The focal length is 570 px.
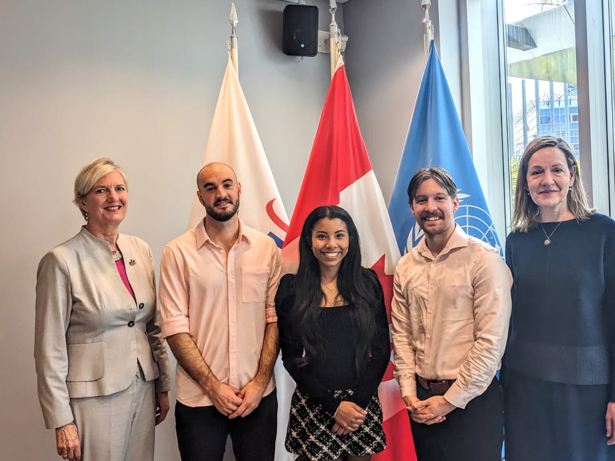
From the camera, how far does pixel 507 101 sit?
117 inches

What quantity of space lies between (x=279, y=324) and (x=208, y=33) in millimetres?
1744

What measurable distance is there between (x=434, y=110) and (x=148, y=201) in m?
1.44

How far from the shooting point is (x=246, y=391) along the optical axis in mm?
2008

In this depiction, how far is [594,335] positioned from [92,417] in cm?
167

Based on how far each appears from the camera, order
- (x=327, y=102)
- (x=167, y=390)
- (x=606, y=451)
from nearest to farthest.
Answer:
(x=606, y=451)
(x=167, y=390)
(x=327, y=102)

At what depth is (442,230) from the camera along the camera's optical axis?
198 centimetres

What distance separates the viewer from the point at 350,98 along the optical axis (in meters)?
2.62

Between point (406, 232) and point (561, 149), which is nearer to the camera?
point (561, 149)

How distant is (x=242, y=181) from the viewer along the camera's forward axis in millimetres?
2633

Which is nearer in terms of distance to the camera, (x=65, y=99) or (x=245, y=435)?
(x=245, y=435)

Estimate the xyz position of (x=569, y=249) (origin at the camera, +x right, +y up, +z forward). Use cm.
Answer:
(85, -6, 188)

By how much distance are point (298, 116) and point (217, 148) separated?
832 mm

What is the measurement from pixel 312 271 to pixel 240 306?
0.96 feet

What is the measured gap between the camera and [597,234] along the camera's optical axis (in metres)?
1.85

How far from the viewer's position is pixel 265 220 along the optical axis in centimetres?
262

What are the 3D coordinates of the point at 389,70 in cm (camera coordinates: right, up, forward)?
(46, 91, 325)

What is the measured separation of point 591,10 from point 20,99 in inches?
100

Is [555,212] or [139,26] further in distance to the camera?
[139,26]

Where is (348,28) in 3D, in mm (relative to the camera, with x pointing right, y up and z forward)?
(249, 1234, 3506)

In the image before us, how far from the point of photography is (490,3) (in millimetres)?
3018

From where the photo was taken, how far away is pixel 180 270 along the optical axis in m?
2.07

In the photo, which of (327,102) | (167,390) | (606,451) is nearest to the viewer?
(606,451)
